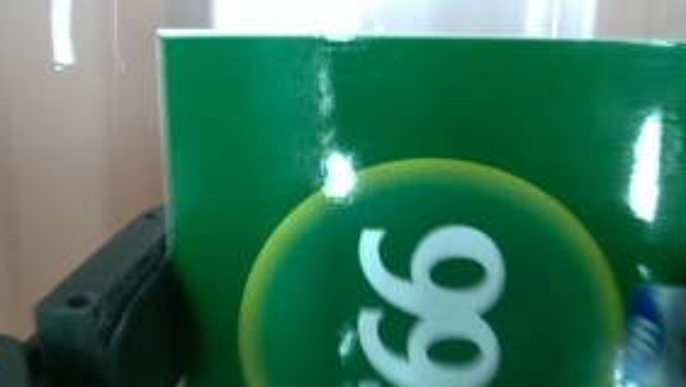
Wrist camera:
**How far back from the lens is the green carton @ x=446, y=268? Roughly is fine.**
7 centimeters

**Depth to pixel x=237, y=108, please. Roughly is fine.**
7 centimeters

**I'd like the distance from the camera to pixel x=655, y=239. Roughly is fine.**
7 centimeters

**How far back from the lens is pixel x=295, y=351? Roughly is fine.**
7 centimeters

